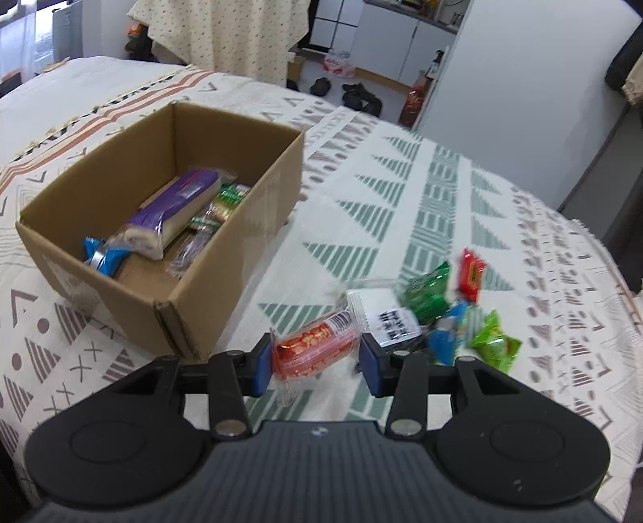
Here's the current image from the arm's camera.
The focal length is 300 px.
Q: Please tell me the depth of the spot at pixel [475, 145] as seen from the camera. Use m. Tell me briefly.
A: Seen from the camera, the spot at pixel [475, 145] lies at a depth of 1.30m.
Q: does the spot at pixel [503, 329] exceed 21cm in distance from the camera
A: yes
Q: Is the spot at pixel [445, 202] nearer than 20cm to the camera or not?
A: no
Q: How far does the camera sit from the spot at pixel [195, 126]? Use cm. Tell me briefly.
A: From the viewpoint of this photo, the spot at pixel [195, 126] is 26cm away.
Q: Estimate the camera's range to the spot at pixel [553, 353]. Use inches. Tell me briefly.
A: The range from the camera to the spot at pixel [553, 353] is 11in.
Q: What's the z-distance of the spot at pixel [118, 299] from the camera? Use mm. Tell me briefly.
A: The camera sees the spot at pixel [118, 299] at a depth of 128mm.
